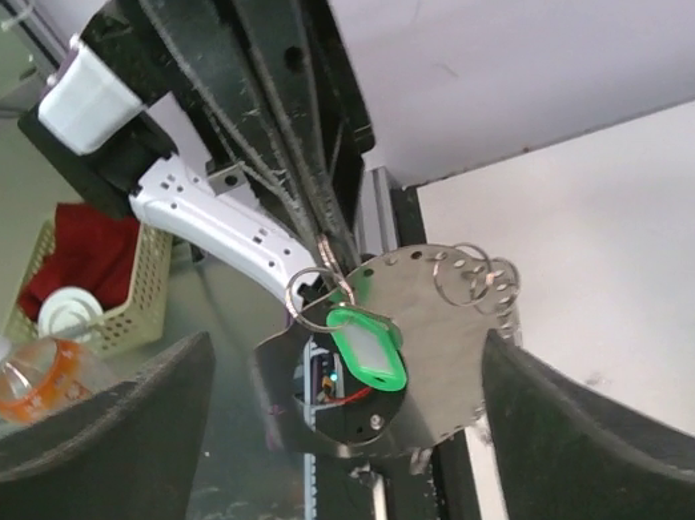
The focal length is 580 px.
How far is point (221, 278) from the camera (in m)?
0.81
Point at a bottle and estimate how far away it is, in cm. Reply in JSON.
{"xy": [51, 371], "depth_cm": 58.6}
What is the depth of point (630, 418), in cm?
9.2
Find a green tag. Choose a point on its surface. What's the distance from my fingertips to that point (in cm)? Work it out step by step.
Where the fingertips would meet: at (346, 347), depth ≈ 14.9 cm
Green tag: at (369, 338), depth ≈ 18.9 cm
Ahead = object depth - fingertip depth = 18.9 - 14.9 = 4.0 cm
Right of the fingertips ≈ 0.7 cm
Down from the fingertips ≈ 0.2 cm
Distance = √(ahead² + right² + down²) = √(4.0² + 0.7² + 0.2²) = 4.1 cm
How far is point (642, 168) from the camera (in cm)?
66.5
